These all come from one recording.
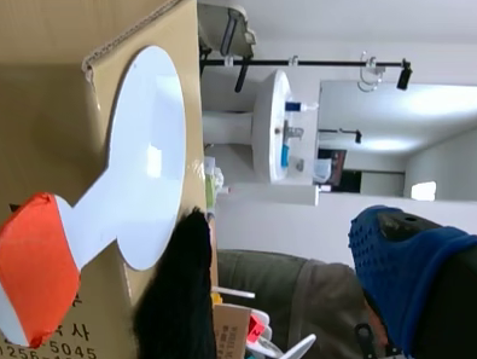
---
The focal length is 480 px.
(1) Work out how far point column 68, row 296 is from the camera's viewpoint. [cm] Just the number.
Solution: 10.2
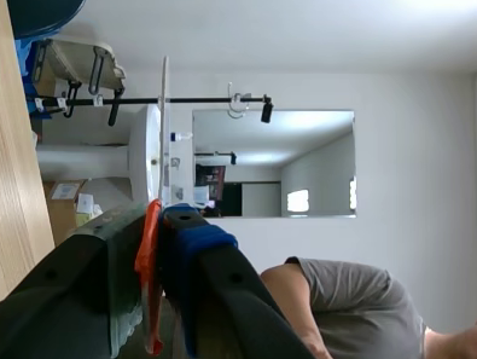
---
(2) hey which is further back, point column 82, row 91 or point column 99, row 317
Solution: point column 82, row 91
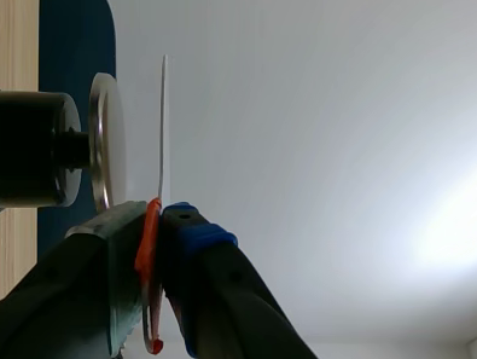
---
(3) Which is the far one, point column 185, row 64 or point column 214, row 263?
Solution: point column 185, row 64
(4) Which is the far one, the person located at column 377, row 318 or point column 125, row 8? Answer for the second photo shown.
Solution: point column 125, row 8
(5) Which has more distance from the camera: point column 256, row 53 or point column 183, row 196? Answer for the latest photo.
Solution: point column 183, row 196
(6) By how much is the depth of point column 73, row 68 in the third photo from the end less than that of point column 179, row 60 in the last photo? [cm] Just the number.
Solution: 102.0
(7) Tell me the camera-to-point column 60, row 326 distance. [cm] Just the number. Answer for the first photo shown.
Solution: 15.6
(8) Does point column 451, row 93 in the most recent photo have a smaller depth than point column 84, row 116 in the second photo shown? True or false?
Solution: True.
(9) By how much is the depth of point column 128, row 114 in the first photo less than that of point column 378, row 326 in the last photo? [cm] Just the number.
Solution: 222.8
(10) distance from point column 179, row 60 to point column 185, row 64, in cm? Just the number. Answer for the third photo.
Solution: 1.9
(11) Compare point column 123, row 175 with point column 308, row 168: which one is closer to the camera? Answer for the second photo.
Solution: point column 123, row 175
